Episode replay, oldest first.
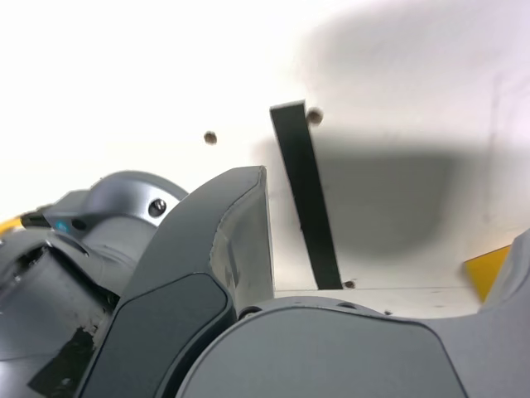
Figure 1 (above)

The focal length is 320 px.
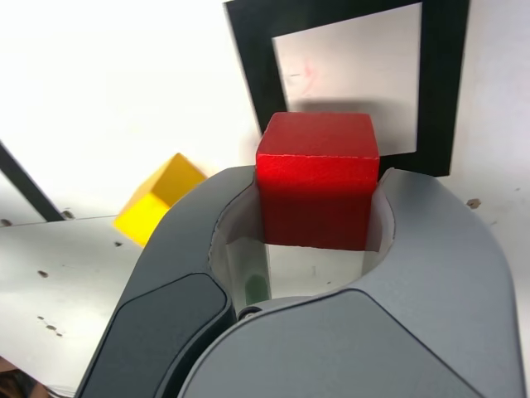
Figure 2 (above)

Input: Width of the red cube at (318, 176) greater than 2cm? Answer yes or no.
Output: Yes
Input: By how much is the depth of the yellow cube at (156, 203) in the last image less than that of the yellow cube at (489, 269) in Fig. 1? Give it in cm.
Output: 4.4cm
